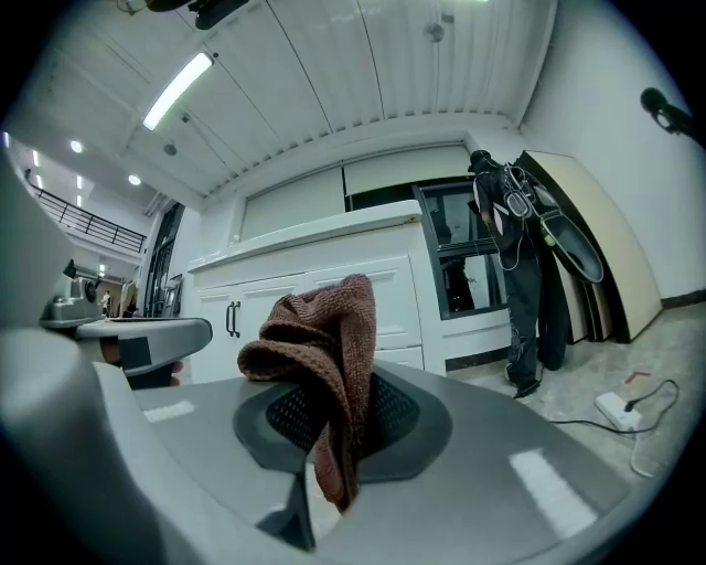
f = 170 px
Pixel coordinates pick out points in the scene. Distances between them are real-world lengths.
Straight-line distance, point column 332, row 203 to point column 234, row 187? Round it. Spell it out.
one hundred ninety-five centimetres

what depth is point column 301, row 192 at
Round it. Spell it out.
two hundred eighteen centimetres

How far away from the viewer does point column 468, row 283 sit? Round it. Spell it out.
one hundred forty-six centimetres

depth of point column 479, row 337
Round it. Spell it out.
one hundred eleven centimetres

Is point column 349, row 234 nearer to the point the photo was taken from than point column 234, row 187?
yes

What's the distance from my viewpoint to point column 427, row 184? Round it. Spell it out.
one hundred seventy-two centimetres

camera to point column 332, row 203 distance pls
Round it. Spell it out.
one hundred ninety-nine centimetres

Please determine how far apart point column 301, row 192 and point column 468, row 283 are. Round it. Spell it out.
two hundred thirty-eight centimetres

